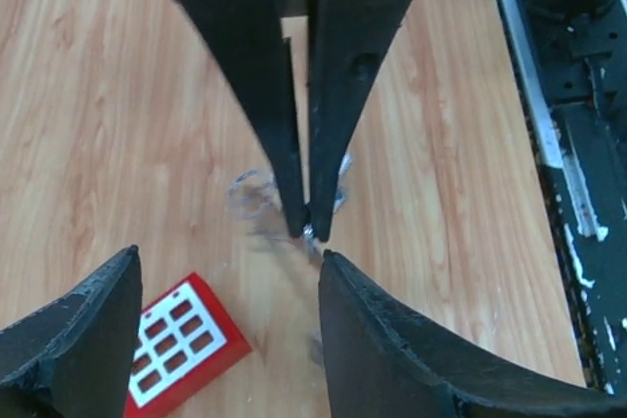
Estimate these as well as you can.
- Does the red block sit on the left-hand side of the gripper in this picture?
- Yes
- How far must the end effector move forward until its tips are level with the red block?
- ~9.1 centimetres
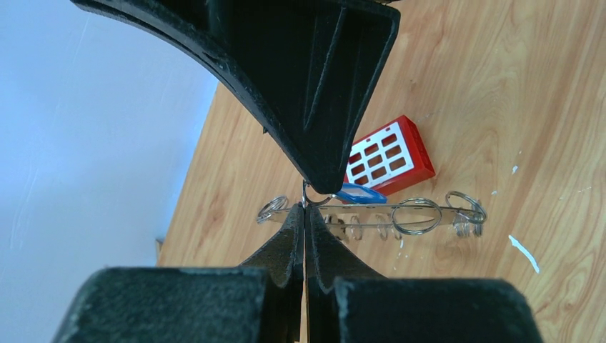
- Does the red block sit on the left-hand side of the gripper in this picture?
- No
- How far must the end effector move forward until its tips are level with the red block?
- ~12.3 centimetres
